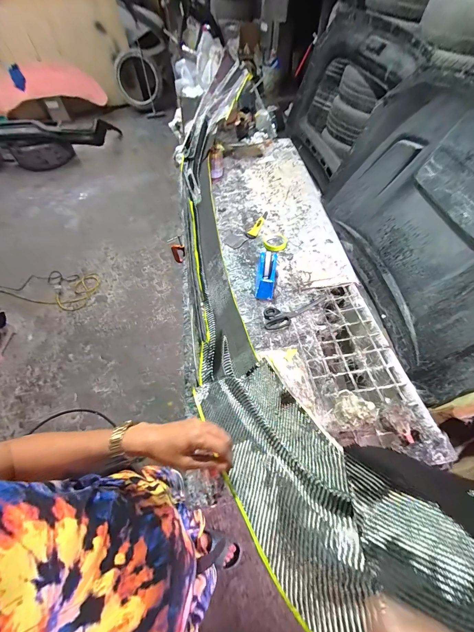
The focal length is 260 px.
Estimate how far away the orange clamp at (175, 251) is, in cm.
104.2
